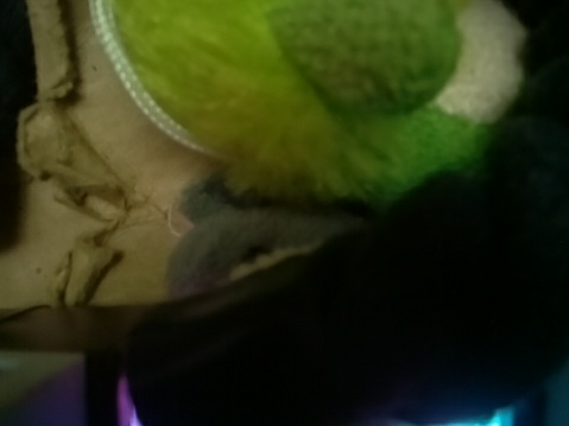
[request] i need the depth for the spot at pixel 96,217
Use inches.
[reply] Maybe 1.8 inches.
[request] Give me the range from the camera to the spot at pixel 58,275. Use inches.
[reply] The camera is 1.8 inches from the spot at pixel 58,275.
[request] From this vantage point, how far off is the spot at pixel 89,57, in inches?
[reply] 1.7 inches, roughly.
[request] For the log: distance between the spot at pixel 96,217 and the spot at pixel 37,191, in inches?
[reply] Looks like 0.3 inches.
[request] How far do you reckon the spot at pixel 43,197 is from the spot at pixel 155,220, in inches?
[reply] Best guess: 0.5 inches.
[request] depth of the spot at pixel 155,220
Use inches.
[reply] About 1.9 inches from the camera.
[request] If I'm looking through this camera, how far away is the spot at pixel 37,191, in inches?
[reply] Close to 1.8 inches.
